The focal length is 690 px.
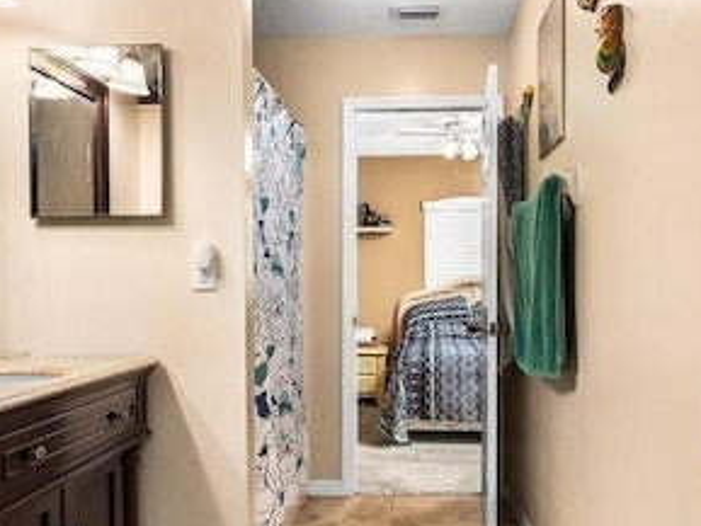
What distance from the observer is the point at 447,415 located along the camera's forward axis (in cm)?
464

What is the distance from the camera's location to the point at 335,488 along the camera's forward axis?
3.65m

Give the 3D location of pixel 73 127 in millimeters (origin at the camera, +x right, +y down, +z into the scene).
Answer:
(-843, -411, 2186)

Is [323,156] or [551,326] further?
[323,156]

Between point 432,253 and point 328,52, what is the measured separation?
3.23 m

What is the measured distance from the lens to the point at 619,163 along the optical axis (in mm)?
1675

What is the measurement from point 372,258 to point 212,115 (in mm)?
4671

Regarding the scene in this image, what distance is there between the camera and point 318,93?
375cm

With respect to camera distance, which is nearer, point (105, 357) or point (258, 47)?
point (105, 357)

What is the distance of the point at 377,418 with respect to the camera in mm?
5411

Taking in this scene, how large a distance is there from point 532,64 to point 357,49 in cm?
110

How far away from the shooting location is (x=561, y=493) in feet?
7.48

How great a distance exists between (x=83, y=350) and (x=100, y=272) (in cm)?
24

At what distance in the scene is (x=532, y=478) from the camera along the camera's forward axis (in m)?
2.84

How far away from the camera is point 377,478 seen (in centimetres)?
389

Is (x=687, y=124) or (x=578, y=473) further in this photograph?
(x=578, y=473)

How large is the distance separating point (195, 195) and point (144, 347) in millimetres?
495

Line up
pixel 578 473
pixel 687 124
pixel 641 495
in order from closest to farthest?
pixel 687 124 < pixel 641 495 < pixel 578 473

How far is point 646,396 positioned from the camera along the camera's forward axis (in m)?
1.48

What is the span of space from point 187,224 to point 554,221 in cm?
113

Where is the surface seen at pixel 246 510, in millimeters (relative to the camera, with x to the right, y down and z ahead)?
(-315, 760, 2100)

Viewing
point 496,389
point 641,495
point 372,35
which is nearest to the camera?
point 641,495

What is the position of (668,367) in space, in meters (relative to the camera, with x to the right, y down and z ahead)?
(0.64, 0.21, 1.35)
